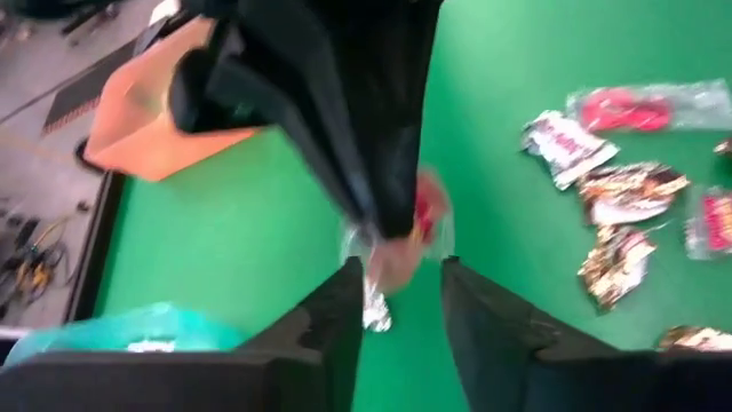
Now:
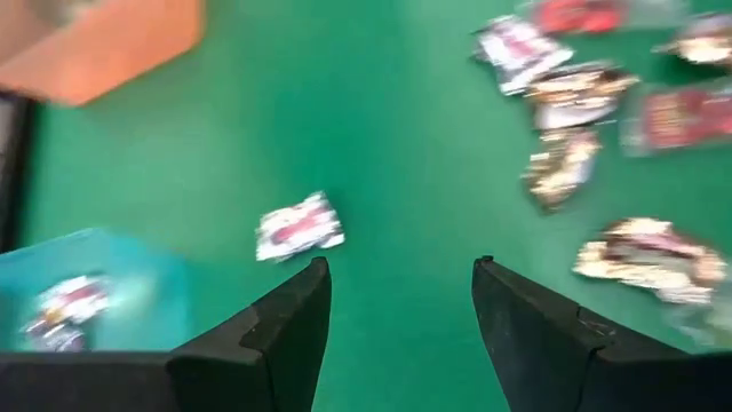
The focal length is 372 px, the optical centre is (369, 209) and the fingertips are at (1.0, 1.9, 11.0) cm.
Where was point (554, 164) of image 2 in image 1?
[610, 262]
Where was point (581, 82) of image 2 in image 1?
[633, 182]
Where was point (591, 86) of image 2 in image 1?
[644, 186]
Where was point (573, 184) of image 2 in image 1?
[630, 287]
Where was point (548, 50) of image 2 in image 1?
[596, 147]
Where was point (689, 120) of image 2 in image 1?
out of view
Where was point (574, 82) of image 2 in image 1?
[626, 181]
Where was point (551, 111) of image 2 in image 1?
[605, 208]
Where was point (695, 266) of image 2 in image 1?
out of view
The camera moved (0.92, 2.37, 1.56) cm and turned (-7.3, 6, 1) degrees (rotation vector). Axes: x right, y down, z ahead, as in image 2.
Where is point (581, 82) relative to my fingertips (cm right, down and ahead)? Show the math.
Match in image 1: (633, 182)
Lens distortion: small
Corrected for the turn = (633, 182) rotated by (7.3, -6, -1) degrees = (581, 133)
Parallax in y = 133 - 82 = 51 px
Pixels from centre = 133 - 209 = -76 px
Depth = (focal length * move down - pixels from centre * move ahead) / parallax = (372 * 2.37 - (-76) * 1.56) / 51 = (881.64 - (-118.56)) / 51 = 1000.2 / 51 = 19.6 cm
Right of the camera = (x - centre x) * depth / focal length = (581 - 369) * 19.6 / 372 = 11.2 cm
Down from the camera = (y - centre y) * depth / focal length = (82 - 209) * 19.6 / 372 = -6.7 cm
Offset = (right, down, depth) - fingertips = (11.2, -6.7, 19.6) - (1.0, 1.9, 11.0) = (10.2, -8.6, 8.6) cm
If I closed now, would that point be between the fingertips? no
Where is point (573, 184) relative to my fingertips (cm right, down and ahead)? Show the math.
Match in image 1: (630, 287)
Lens distortion: small
Corrected for the turn = (630, 287) rotated by (7.3, -6, -1) degrees = (573, 231)
Parallax in y = 231 - 184 = 47 px
Pixels from centre = 231 - 209 = 22 px
Depth = (focal length * move down - pixels from centre * move ahead) / parallax = (372 * 2.37 - 22 * 1.56) / 47 = (881.64 - 34.32) / 47 = 847.32 / 47 = 18.0 cm
Right of the camera = (x - centre x) * depth / focal length = (573 - 369) * 18.0 / 372 = 9.9 cm
Down from the camera = (y - centre y) * depth / focal length = (184 - 209) * 18.0 / 372 = -1.2 cm
Offset = (right, down, depth) - fingertips = (9.9, -1.2, 18.0) - (1.0, 1.9, 11.0) = (8.9, -3.1, 7.0) cm
If I closed now, would that point be between the fingertips? no
